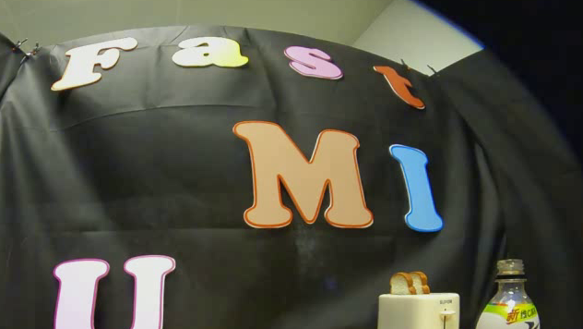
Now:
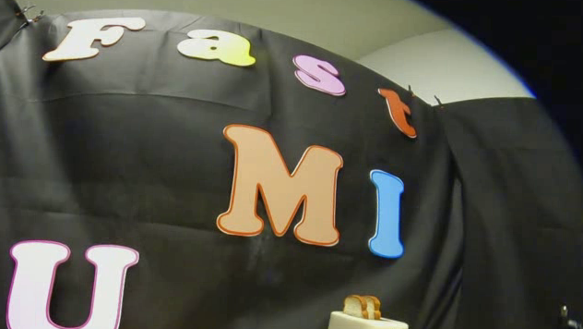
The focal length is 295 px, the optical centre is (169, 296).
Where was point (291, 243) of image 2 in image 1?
[324, 229]
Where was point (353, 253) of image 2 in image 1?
[391, 232]
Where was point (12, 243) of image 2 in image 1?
[54, 264]
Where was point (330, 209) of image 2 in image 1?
[357, 190]
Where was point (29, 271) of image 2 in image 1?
[73, 288]
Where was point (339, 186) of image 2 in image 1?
[361, 166]
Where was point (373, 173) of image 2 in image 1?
[392, 148]
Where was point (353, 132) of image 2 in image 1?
[361, 111]
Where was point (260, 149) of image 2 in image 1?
[273, 141]
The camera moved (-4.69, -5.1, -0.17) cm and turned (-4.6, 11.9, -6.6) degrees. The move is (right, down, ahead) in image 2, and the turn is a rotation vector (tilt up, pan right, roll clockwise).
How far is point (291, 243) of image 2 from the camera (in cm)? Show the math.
In image 1: (324, 229)
Lens distortion: too large to triangulate
Estimated depth ≈ 75.1 cm
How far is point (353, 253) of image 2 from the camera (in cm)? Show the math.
In image 1: (391, 232)
Lens distortion: too large to triangulate
Estimated depth ≈ 78.4 cm
